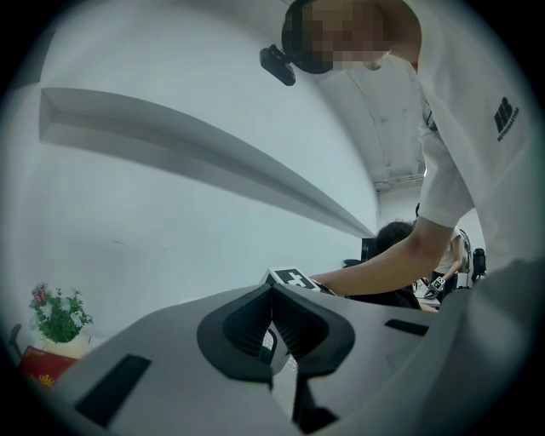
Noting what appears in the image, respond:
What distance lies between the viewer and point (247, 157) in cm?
52.5

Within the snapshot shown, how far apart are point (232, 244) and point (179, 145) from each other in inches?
17.92

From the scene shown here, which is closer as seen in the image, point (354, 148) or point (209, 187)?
point (209, 187)

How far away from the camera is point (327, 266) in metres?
1.090

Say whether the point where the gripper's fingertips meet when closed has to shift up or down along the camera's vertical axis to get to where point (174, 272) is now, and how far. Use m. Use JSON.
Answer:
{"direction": "down", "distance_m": 0.138}

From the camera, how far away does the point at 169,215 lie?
14.72 inches

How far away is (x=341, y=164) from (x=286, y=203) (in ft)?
2.795

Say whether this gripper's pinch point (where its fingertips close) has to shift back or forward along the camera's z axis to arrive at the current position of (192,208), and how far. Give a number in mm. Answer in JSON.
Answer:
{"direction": "forward", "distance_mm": 318}

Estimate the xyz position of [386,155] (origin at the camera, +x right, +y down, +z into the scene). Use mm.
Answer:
(2434, -1340, 2055)

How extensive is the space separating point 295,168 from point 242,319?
65.0 centimetres

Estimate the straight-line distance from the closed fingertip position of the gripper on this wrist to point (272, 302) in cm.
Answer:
2.4

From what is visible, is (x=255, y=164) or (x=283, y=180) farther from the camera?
(x=283, y=180)

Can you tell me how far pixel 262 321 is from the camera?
0.088 metres

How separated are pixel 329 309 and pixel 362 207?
198.8cm

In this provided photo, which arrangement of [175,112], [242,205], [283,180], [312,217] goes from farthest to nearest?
[312,217]
[283,180]
[242,205]
[175,112]

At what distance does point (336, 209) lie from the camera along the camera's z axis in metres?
1.097

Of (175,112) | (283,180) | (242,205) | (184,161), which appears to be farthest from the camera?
(283,180)

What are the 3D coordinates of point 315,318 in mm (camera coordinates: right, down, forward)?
(25, 57, 60)

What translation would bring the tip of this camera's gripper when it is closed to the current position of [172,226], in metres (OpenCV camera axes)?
(-0.350, -0.026, 0.270)

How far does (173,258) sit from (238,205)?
0.327 meters

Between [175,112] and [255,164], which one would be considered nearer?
[175,112]

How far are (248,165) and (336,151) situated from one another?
99.4 cm

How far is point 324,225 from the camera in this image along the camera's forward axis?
3.495 feet

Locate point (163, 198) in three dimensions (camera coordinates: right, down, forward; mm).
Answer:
(-371, -66, 362)

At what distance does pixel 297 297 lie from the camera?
0.083 m

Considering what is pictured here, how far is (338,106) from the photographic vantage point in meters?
1.447

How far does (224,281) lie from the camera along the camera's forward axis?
49.0 cm
